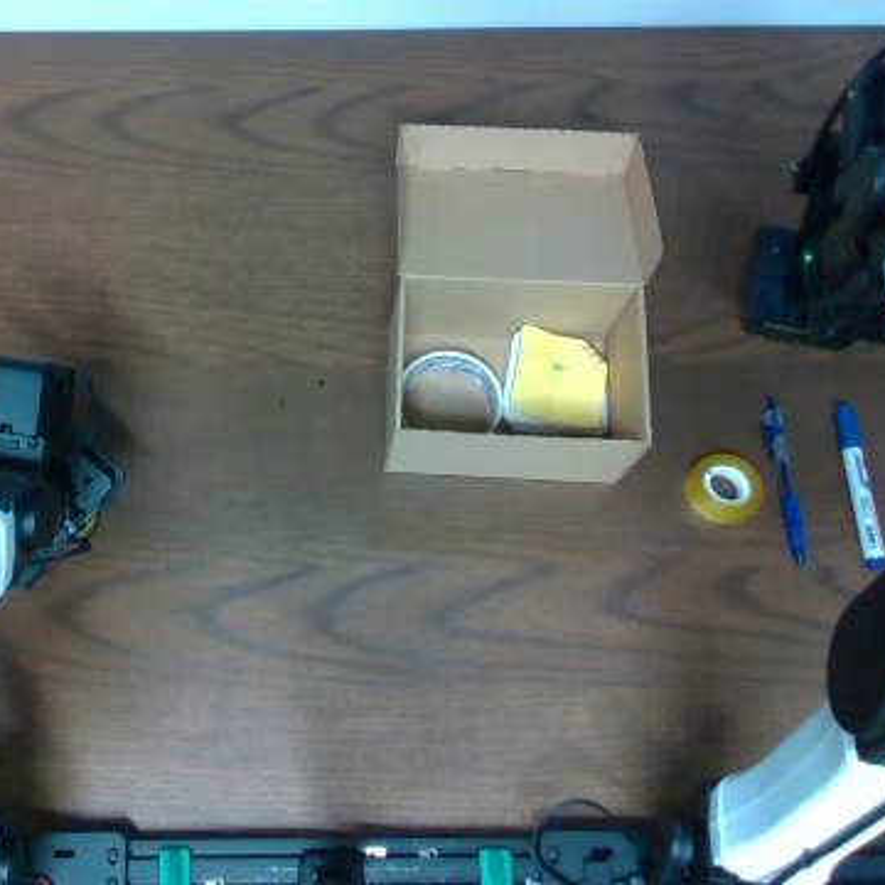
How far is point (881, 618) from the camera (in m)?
0.486
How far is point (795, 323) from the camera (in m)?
0.728
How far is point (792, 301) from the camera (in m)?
0.724
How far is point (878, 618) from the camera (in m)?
0.488
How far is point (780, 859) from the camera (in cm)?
63.1
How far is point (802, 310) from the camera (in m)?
0.720
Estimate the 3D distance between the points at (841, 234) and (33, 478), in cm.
47.0
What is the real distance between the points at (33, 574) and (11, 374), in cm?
18.2
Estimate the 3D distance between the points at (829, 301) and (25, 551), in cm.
50.8
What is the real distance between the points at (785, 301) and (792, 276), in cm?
2.0
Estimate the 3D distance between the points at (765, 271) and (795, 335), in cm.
4.7
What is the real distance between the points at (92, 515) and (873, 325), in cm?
54.5
